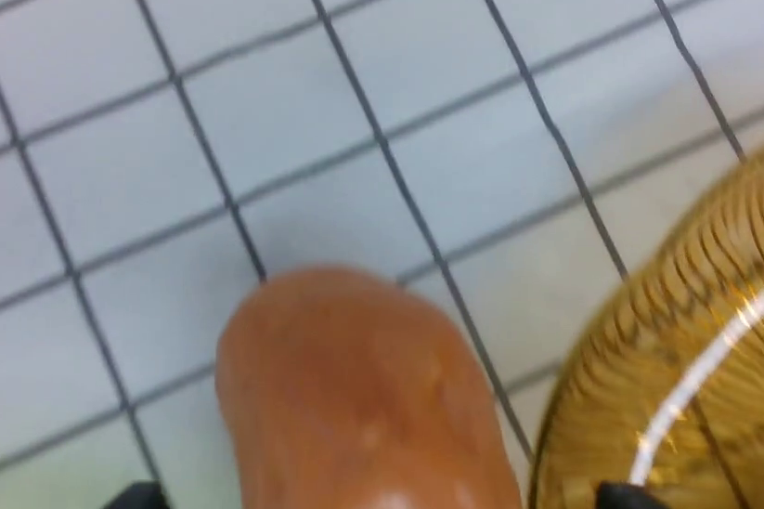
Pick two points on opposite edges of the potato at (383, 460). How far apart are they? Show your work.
Actual span ≈ 6.1 cm
Edge pixels: (242, 499), (499, 429)
Apparent span = √((499 - 242)² + (499 - 429)²) = 266 px
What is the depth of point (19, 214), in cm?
23.5
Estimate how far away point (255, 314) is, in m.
0.192
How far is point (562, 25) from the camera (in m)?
0.253
